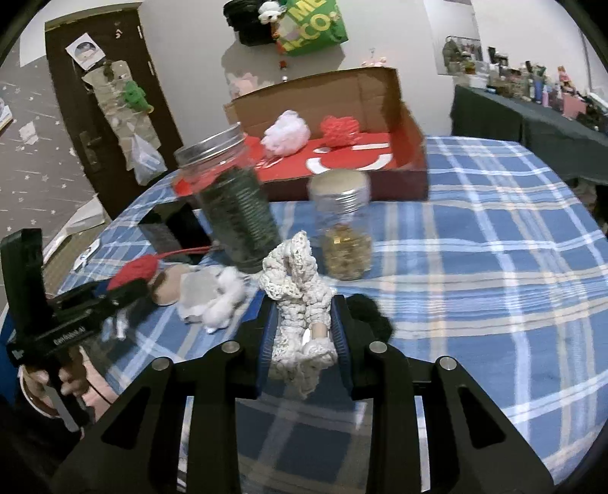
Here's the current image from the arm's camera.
Input: What is the camera-relative position of the cream crocheted scrunchie, in cm, with the axes x right, y forward, z up?
Output: -0.6, 11.6, -1.8
Input: Provide the 3D position vector of the small jar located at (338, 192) in the camera's frame, axes x right, y forward, z up, in cm.
Output: 2.2, 13.9, 3.0
